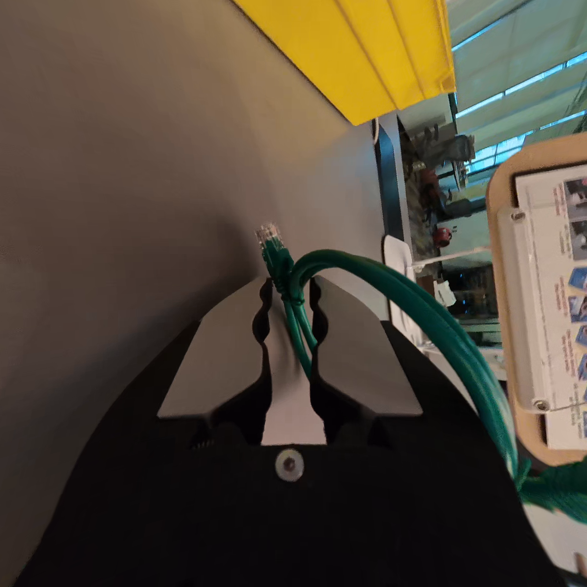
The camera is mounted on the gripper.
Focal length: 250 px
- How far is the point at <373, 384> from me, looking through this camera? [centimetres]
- 7 centimetres
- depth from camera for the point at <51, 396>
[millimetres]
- 75 millimetres
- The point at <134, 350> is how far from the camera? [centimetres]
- 9 centimetres
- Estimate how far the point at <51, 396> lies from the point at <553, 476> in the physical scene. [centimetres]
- 17 centimetres
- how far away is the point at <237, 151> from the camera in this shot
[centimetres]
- 15 centimetres
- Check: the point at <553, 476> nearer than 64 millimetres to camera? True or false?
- false
